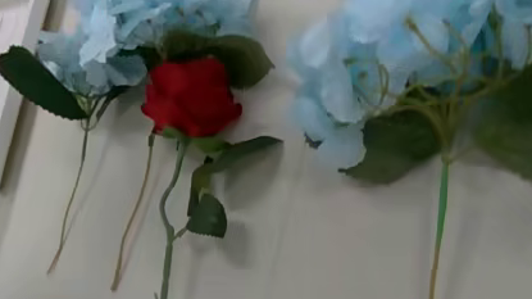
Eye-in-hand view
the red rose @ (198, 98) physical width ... 0.072 m
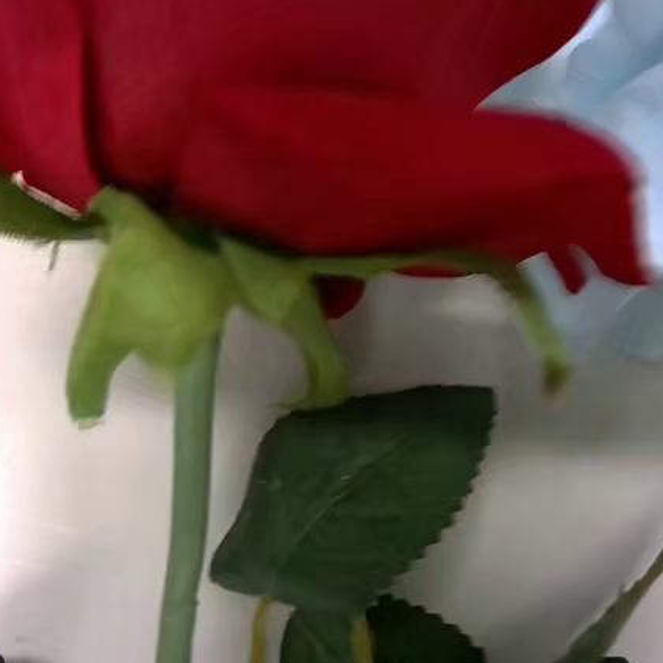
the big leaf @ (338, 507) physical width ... 0.032 m
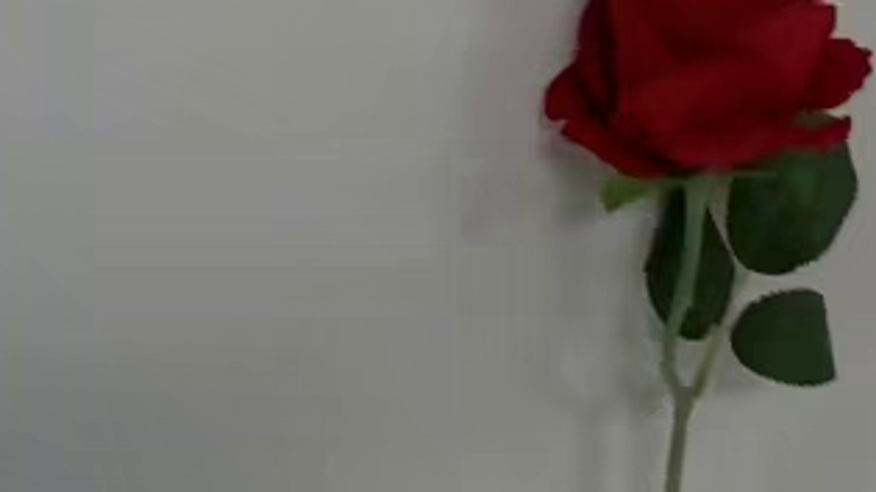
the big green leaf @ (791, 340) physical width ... 0.034 m
